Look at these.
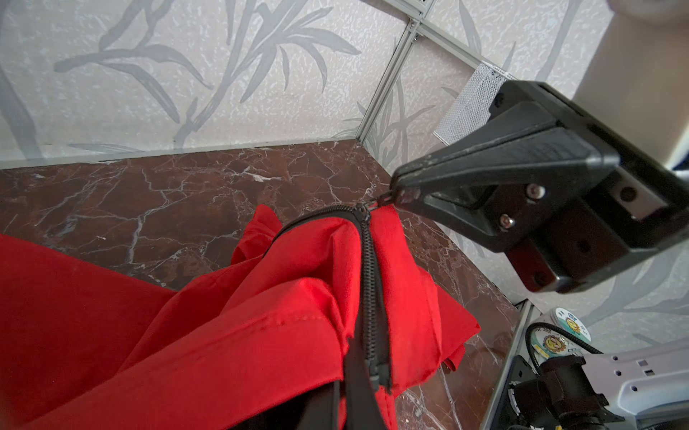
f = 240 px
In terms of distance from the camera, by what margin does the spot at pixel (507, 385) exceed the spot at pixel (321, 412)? 40.2 cm.
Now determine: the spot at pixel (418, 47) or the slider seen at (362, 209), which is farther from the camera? The spot at pixel (418, 47).
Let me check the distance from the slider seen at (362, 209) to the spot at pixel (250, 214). 40.5 cm.
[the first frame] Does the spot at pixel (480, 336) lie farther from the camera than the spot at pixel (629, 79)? Yes.
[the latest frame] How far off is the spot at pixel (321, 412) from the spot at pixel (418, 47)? 87.9 cm.
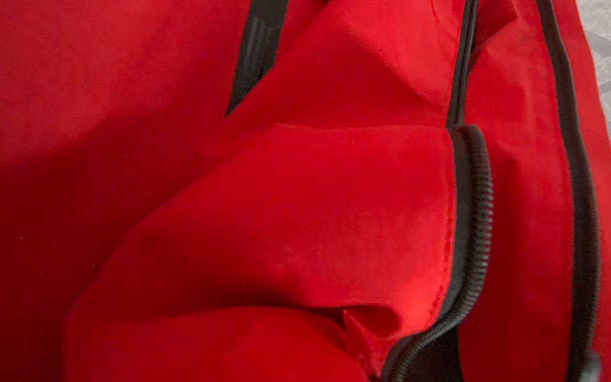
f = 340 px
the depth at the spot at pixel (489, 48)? 16.3 cm.
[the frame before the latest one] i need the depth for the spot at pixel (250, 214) 48.2 cm.
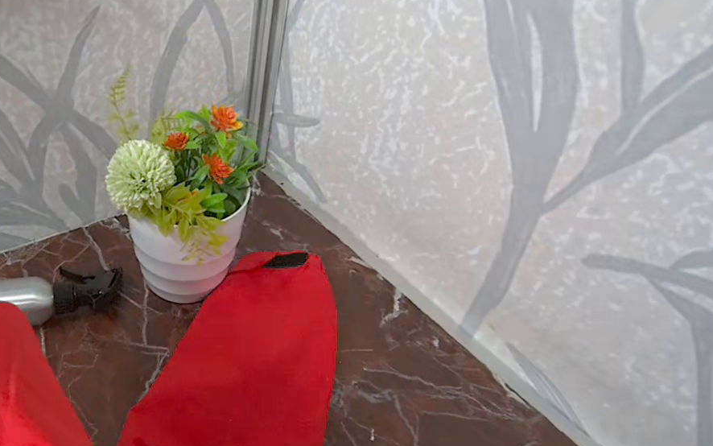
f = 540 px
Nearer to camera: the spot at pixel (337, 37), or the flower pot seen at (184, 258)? The flower pot seen at (184, 258).
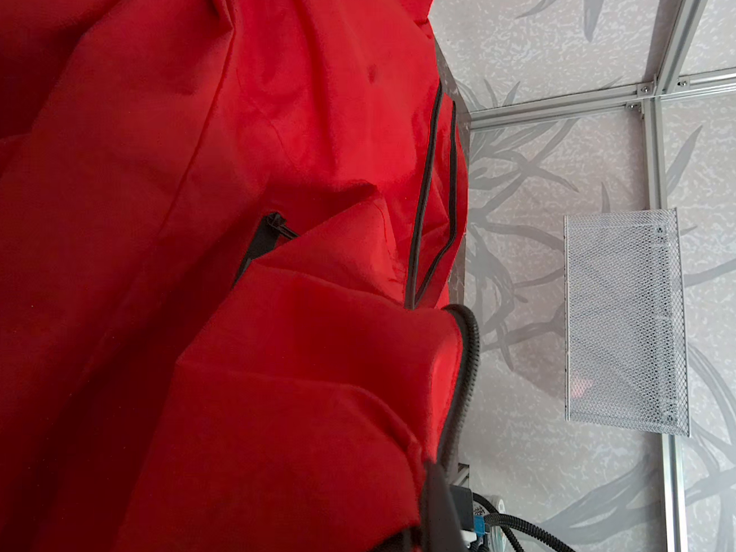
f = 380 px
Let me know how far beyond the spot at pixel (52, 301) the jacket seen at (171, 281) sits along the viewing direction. 3.9 cm.
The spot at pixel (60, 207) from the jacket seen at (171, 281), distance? 4.5 cm.
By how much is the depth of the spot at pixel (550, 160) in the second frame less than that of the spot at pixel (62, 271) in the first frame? 18.6 cm.
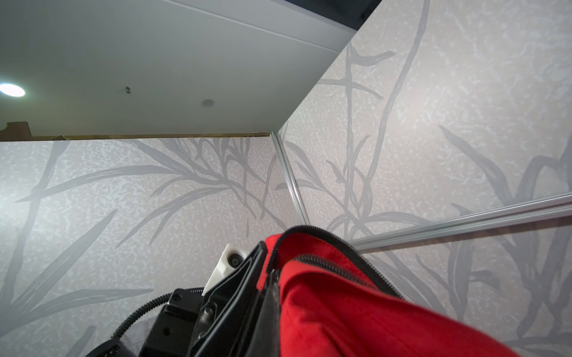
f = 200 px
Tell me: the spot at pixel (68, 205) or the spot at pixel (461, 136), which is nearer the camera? The spot at pixel (461, 136).
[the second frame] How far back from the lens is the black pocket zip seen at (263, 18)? 14.6 cm.
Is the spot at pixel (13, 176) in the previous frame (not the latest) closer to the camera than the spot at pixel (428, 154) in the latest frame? Yes.
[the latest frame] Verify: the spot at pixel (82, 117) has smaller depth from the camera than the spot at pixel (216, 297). No.
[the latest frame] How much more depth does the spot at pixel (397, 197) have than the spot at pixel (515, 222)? 20.4 cm.
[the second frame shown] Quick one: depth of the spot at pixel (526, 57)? 14.6 cm.
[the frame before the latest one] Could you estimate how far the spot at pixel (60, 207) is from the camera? 13.7 cm.
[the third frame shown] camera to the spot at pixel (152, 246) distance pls 50.9 cm.
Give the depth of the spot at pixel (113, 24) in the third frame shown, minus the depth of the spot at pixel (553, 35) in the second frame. 45.9 cm.
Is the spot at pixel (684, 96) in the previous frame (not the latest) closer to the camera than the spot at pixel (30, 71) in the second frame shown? No.
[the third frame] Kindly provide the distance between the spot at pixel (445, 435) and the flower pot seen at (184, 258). 28.8 cm.
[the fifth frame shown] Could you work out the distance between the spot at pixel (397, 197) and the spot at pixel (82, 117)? 259.6 cm.
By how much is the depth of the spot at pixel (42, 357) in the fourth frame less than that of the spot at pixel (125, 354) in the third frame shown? 36.9 cm.
